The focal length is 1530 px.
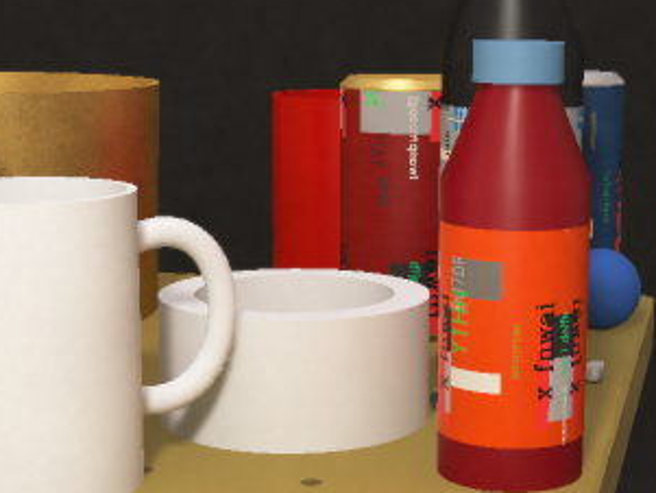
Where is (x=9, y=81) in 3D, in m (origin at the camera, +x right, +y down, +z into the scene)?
(-0.177, -0.092, 0.870)

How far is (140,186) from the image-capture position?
0.752 metres

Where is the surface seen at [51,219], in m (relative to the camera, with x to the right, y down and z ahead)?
(-0.083, -0.008, 0.465)

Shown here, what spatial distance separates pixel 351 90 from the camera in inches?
27.77

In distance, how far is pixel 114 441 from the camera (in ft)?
1.604

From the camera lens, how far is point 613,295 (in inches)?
28.31

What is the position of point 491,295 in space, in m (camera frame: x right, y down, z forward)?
(0.052, 0.016, 0.487)

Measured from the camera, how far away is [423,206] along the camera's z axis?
0.700 m

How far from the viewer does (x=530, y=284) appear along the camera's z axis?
19.09 inches

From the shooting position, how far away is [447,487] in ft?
1.647

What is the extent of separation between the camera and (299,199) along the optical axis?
0.778 metres

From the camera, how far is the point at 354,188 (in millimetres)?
711
